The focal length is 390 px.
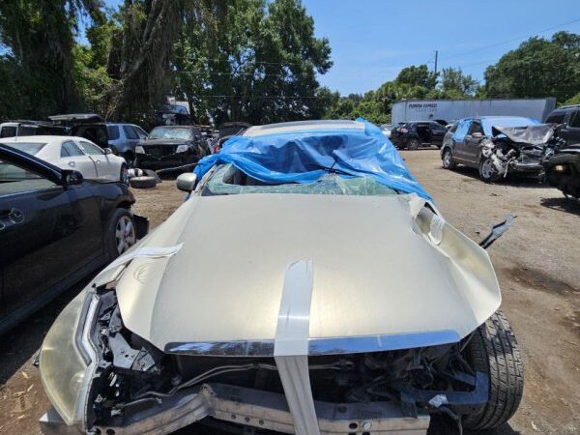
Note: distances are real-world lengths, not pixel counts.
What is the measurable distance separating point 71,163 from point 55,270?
4.99 meters

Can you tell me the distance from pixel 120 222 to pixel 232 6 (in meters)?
24.6

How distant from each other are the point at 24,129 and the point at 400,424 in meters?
10.6

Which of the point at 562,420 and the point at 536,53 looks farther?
the point at 536,53

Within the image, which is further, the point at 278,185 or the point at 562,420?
the point at 278,185

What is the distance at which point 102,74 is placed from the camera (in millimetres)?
21578

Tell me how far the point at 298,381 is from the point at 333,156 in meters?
2.51

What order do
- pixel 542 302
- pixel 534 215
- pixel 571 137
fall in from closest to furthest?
pixel 542 302, pixel 534 215, pixel 571 137

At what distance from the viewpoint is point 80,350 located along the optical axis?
5.77 ft

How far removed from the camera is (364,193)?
120 inches

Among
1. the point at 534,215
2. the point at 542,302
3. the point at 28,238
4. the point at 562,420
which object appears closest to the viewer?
the point at 562,420

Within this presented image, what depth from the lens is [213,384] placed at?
5.53 ft

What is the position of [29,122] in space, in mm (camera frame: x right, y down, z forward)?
(-6359, -2324, 9547)

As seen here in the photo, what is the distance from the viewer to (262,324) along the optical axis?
64.6 inches

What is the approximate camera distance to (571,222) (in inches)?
261

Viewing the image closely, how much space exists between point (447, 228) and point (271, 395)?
162 centimetres

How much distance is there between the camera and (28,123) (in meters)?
9.41

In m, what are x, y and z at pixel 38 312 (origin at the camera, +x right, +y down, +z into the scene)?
(-2.35, 0.89, 3.64)

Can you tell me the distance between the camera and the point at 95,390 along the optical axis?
5.33 ft

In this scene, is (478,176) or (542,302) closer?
(542,302)

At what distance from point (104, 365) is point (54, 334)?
0.46 meters

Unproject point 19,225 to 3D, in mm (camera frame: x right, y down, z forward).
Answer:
(-2043, 62, 2957)

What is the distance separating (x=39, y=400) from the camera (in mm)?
2578
